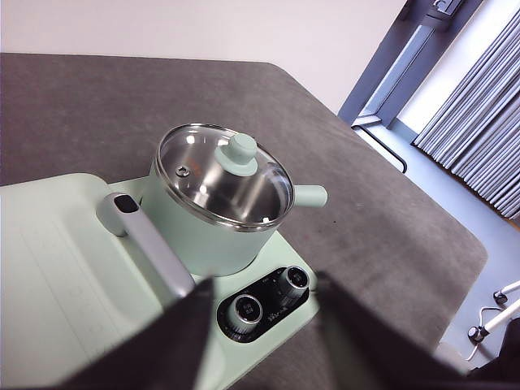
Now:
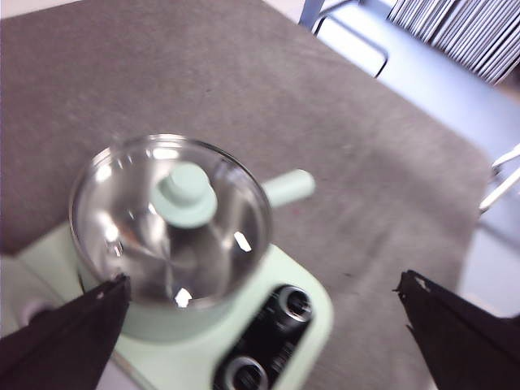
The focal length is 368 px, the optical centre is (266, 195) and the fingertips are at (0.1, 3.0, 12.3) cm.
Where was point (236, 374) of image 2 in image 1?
[240, 299]
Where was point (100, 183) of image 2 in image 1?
[181, 139]
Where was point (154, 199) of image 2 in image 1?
[216, 154]
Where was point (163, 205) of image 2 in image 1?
[222, 157]
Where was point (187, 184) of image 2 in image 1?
[243, 144]
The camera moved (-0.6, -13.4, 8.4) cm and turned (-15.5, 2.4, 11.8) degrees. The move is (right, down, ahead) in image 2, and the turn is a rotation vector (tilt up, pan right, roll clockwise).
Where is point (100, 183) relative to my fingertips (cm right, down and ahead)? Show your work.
Same point in image 1: (181, 139)
Lens distortion: small
Without the rotation = (181, 139) rotated by (15.5, -2.4, -11.8) degrees = (136, 52)
Disparity in y = 52 - 183 = -131 px
Pixels from centre = 52 - 195 = -143 px
Depth = (focal length × move down - pixels from centre × move ahead) / disparity = (368 × (-13.4) - (-143) × 8.4) / (-131) = (-4931.2 - (-1201.2)) / (-131) = -3730 / (-131) = 28.5 cm
Right of the camera = (x - centre x) × depth / focal length = (100 - 266) × 28.5 / 368 = -12.9 cm
Down from the camera = (y - centre y) × depth / focal length = (183 - 195) × 28.5 / 368 = -0.9 cm
From the fingertips = (right, down, depth) - fingertips = (-12.9, -0.9, 28.5) - (0.1, 3.0, 12.3) = (-13.0, -3.9, 16.2) cm
Between the fingers? no
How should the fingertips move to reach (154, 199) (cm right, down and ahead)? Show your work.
Same point in image 1: (216, 154)
Lens distortion: small
Without the rotation = (216, 154) rotated by (15.5, -2.4, -11.8) degrees = (178, 61)
Disparity in y = 61 - 199 = -138 px
Pixels from centre = 61 - 195 = -134 px
Depth = (focal length × move down - pixels from centre × move ahead) / disparity = (368 × (-13.4) - (-134) × 8.4) / (-138) = (-4931.2 - (-1125.6)) / (-138) = -3805.6 / (-138) = 27.6 cm
Right of the camera = (x - centre x) × depth / focal length = (154 - 266) × 27.6 / 368 = -8.4 cm
Down from the camera = (y - centre y) × depth / focal length = (199 - 195) × 27.6 / 368 = 0.3 cm
From the fingertips = (right, down, depth) - fingertips = (-8.4, 0.3, 27.6) - (0.1, 3.0, 12.3) = (-8.5, -2.7, 15.3) cm
Between the fingers? no
